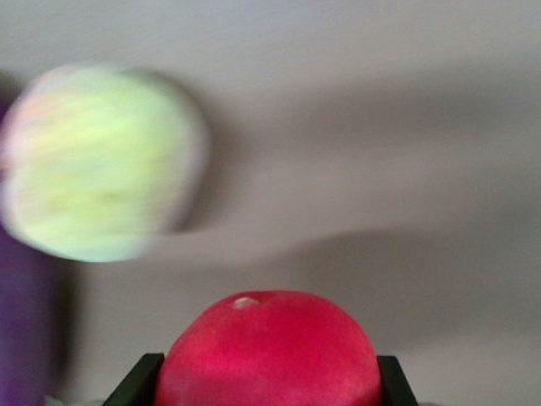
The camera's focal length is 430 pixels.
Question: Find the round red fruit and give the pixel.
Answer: (x=266, y=386)

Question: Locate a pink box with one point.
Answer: I don't see any pink box in this image.

